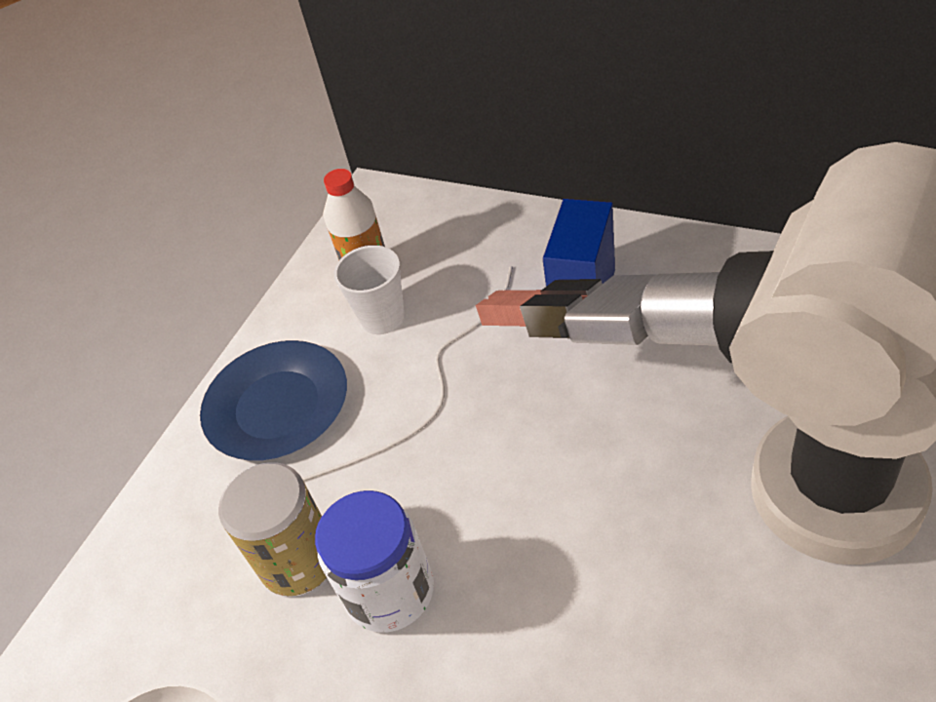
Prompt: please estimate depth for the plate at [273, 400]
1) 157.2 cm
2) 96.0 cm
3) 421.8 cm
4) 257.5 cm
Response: 2

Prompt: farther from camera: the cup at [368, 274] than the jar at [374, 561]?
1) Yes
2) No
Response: 1

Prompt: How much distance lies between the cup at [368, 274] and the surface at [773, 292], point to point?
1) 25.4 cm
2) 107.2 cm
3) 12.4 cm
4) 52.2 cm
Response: 4

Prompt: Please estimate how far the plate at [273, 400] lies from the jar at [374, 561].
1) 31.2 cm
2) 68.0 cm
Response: 1

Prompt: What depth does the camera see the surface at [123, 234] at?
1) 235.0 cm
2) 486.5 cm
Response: 1

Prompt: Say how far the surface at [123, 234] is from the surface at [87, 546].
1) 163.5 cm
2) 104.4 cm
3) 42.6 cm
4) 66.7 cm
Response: 1

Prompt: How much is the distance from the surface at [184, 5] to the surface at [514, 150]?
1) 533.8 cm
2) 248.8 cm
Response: 2

